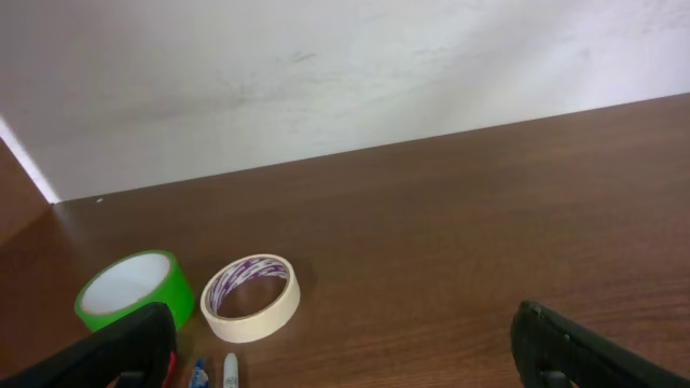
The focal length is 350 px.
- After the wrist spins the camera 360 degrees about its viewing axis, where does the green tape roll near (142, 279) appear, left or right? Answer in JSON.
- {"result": "left"}
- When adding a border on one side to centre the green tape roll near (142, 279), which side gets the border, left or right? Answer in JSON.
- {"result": "left"}
